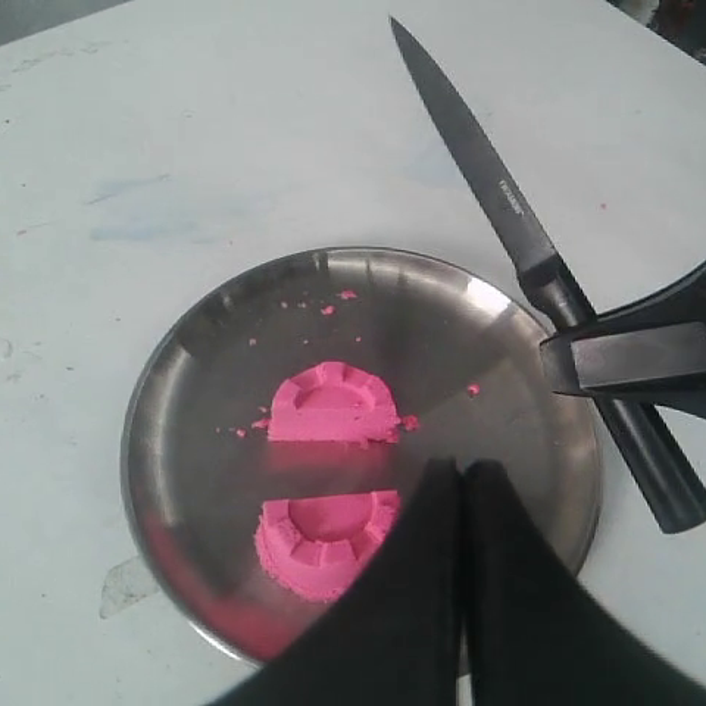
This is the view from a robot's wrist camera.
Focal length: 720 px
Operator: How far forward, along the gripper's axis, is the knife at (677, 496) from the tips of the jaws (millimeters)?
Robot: 123mm
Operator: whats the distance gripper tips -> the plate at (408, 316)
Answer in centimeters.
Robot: 35.5cm
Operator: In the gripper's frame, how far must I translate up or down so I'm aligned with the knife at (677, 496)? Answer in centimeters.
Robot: down by 8.0cm
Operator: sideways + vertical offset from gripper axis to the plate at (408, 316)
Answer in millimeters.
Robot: left by 32mm and down by 92mm
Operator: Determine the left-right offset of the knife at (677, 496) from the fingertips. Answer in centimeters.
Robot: right by 7.9cm
